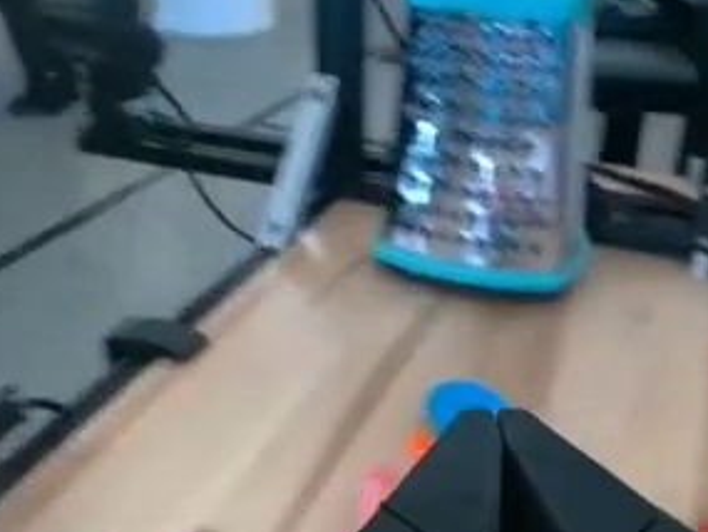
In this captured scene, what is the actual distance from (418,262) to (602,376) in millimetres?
153

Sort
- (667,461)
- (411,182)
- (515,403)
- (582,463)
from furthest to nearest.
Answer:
1. (411,182)
2. (515,403)
3. (667,461)
4. (582,463)

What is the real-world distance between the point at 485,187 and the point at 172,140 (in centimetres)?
36.6

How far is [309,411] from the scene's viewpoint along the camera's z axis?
45.7 cm

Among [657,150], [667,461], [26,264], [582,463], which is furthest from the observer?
[26,264]

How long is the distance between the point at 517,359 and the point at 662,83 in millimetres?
511

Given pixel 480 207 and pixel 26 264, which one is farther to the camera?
pixel 26 264

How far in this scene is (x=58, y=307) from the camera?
82.67 inches

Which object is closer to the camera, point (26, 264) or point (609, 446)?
point (609, 446)

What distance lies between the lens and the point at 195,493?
402 millimetres

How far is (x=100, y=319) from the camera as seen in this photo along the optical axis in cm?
202.3

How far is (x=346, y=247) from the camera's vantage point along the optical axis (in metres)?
0.638

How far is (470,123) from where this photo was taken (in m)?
0.531

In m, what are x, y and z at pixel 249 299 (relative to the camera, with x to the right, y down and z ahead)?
(-0.071, 0.024, 0.568)

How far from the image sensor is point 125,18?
2.513 ft

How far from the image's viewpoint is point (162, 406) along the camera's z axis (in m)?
0.464

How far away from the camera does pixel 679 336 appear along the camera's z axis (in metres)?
0.520

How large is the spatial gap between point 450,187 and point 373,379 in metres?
0.149

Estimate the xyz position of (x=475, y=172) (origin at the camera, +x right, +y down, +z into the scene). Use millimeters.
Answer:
(82, -62, 540)

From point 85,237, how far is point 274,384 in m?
2.059

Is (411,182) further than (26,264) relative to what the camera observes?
No

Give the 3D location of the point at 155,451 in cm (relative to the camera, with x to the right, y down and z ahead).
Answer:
(-10.3, 9.7, 42.9)

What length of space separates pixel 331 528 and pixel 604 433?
0.532ft
